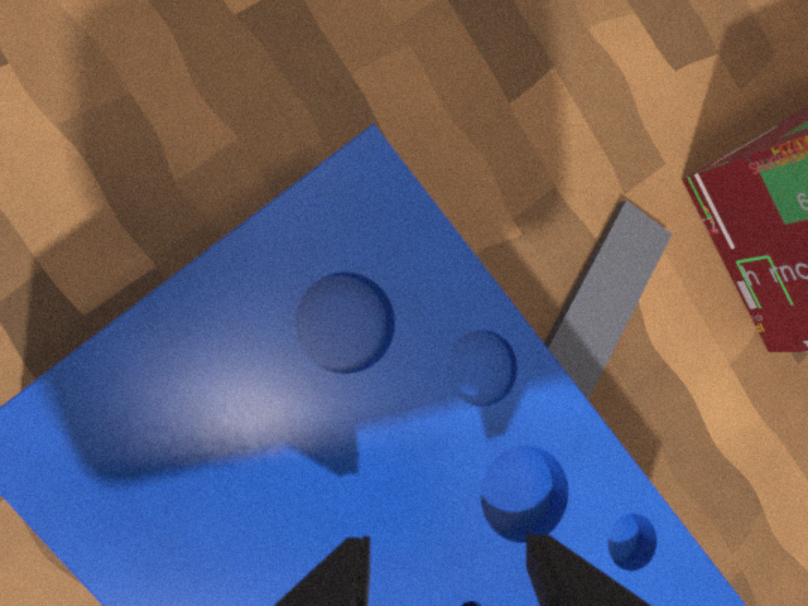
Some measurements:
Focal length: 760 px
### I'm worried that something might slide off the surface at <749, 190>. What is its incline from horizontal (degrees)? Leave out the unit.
90

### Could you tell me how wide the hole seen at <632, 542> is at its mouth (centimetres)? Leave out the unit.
1.5

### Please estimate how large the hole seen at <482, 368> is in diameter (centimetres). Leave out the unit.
2.0

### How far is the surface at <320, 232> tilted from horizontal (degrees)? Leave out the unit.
0

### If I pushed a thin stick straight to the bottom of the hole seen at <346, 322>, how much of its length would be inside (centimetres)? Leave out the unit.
0.8

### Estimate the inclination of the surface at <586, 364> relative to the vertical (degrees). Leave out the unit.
90

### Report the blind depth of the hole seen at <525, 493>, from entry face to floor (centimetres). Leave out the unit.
0.9

